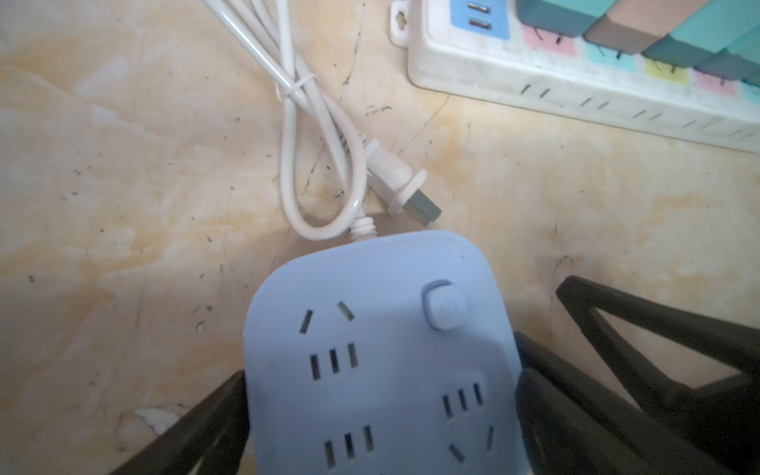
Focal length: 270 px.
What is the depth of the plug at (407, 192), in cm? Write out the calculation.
True size ≈ 4.5 cm
Edges: (372, 139), (428, 223)
Size in the image = √((428 − 372)² + (223 − 139)²) = 101 px
Distance from the camera = focal length × true size / size in the image = 270 × 4.5 / 101 = 12.0 cm
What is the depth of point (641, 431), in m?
0.074
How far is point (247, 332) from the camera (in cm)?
8.7
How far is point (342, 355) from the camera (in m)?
0.089
